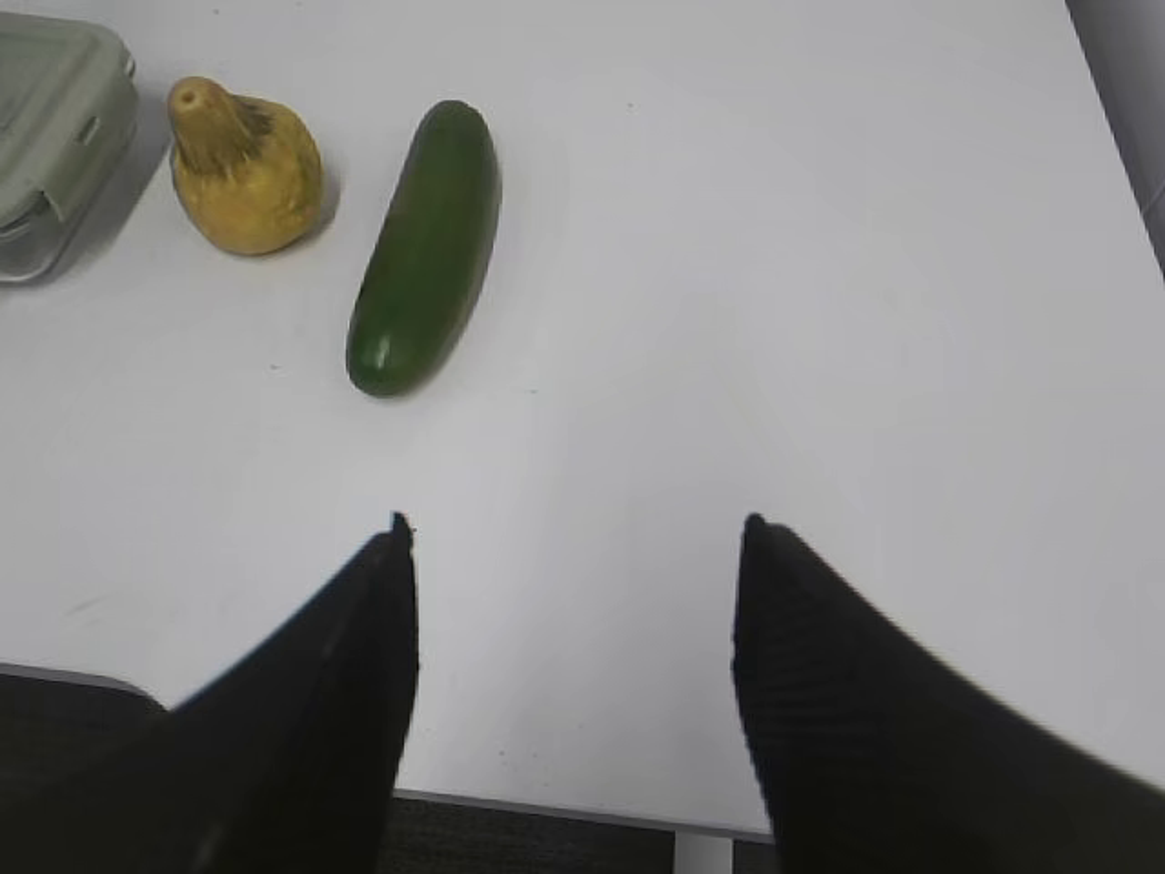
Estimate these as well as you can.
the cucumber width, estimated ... 0.052 m
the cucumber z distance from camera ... 0.397 m
